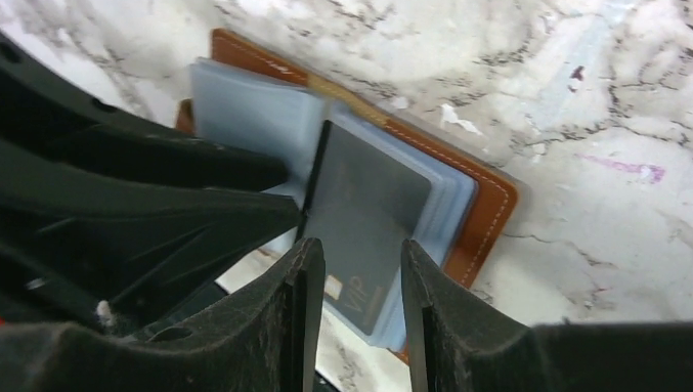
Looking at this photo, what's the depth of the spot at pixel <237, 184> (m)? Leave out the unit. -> 0.208
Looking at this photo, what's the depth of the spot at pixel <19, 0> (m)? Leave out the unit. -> 0.314
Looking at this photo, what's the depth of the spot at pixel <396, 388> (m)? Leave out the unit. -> 0.232
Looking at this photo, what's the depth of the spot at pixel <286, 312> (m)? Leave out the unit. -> 0.090
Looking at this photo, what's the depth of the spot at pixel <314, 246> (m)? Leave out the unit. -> 0.137
